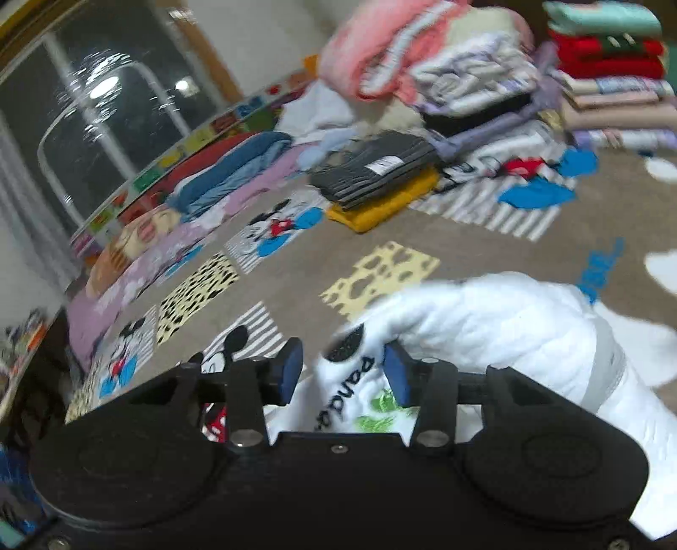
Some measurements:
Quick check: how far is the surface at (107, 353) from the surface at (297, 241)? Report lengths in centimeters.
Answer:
About 76.5 centimeters
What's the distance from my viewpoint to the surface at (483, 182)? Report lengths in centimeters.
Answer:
About 47.0 centimeters
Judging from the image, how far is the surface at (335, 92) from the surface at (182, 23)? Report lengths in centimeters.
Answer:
About 107.3 centimeters
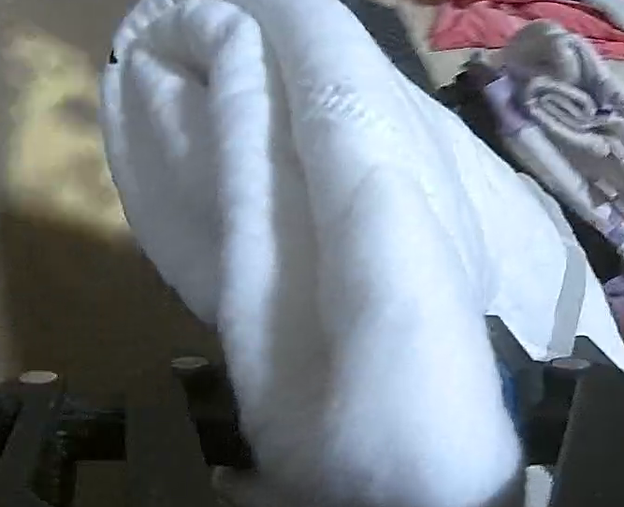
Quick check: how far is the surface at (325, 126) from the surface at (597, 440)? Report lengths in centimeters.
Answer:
About 6.7 centimeters
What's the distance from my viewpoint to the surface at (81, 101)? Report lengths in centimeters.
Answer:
About 34.4 centimeters
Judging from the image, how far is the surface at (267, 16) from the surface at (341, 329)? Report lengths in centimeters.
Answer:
About 6.1 centimeters
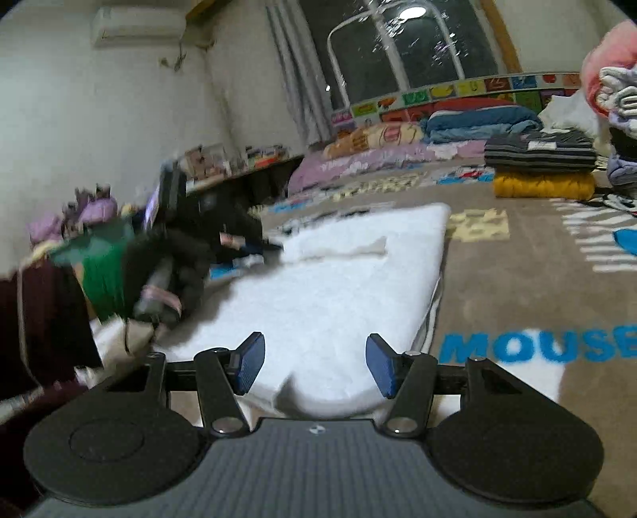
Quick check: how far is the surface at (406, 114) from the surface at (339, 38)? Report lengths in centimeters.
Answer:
About 70.5 centimeters
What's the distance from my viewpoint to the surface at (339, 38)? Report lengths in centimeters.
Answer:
About 151.7 centimeters
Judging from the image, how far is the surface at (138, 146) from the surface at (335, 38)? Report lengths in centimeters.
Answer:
About 149.4 centimeters
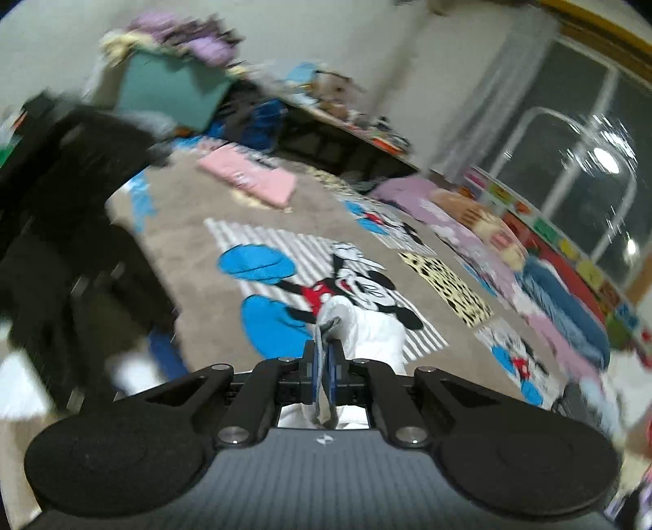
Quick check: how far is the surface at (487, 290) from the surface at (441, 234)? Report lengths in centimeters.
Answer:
About 35.7 centimeters
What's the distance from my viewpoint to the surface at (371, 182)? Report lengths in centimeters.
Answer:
About 170.5 centimeters
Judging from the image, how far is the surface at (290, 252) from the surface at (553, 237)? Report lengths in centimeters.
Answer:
About 149.8 centimeters
